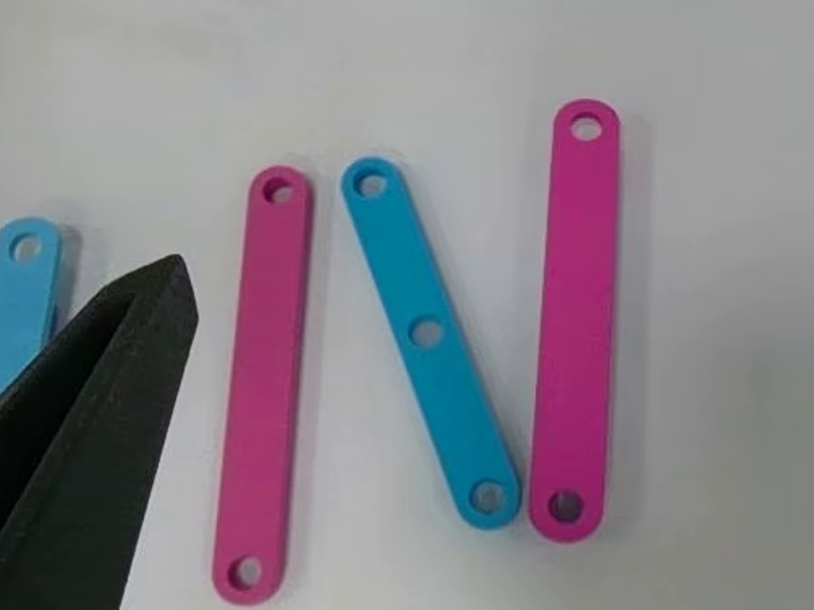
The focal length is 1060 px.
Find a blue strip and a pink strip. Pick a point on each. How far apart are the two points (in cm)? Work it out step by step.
Blue strip: pixel (478, 466), depth ~ 28.4 cm
Pink strip: pixel (284, 199), depth ~ 32.2 cm
Offset across the image ~ 9.8 cm
Depth offset = 32.2 - 28.4 = 3.8 cm
Straight-line distance = sqrt(offset across the image**2 + depth offset**2) = sqrt(9.8**2 + 3.8**2) = 10.5 cm
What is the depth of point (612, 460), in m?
0.289
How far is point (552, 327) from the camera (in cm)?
29.1
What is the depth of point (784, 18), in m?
0.336
